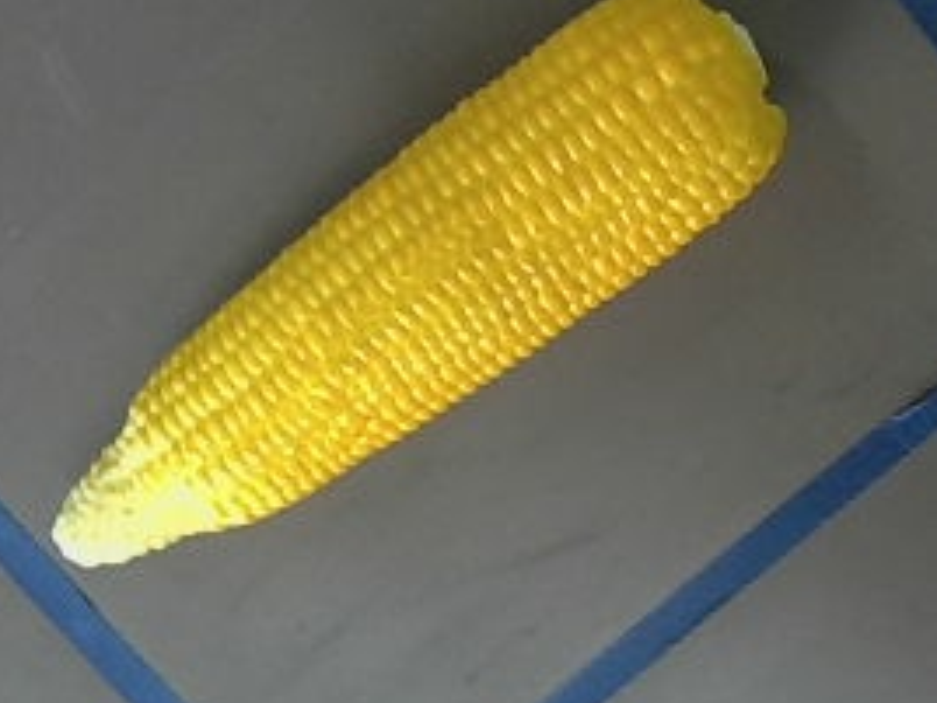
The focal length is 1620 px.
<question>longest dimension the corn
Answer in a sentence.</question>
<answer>At full length, the corn measures close to 184 mm.</answer>
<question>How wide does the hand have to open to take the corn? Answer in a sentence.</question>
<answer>To grasp the corn, the gripper must open about 47 mm.</answer>
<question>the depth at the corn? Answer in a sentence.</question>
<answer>The distance from the camera to the corn is 321 mm.</answer>
